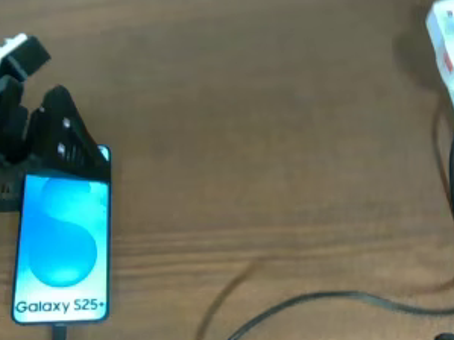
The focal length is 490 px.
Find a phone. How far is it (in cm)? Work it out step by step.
Pixel: (61, 295)
Endpoints: (18, 249), (107, 250)
Apparent size = √((107 - 18)² + (250 - 249)²) = 89 px
Physical size ≈ 7.6 cm
Distance from the camera = focal length · physical size / apparent size = 490 · 7.6 / 89 = 41.8 cm
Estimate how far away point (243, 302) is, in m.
0.390
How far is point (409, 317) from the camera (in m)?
0.372
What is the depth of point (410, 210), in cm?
40.8
